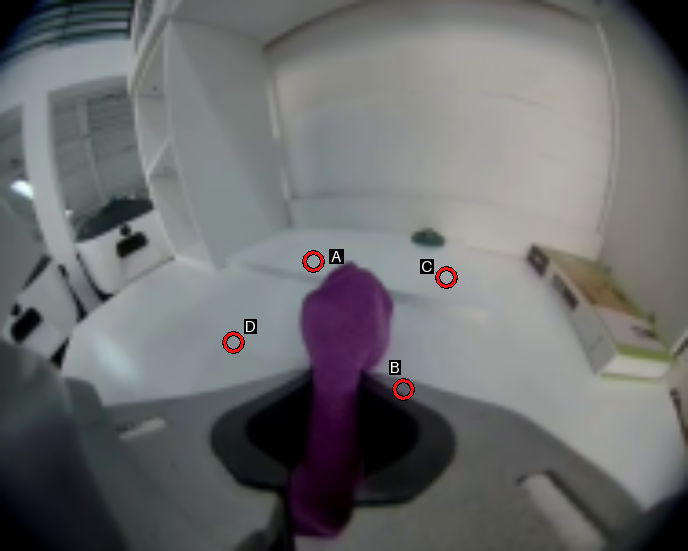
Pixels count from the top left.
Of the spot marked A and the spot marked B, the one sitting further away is the spot marked A.
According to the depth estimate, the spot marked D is fifteen centimetres from the camera.
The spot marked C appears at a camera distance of nineteen centimetres.
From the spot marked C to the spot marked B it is sixteen centimetres.
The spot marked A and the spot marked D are fifteen centimetres apart.
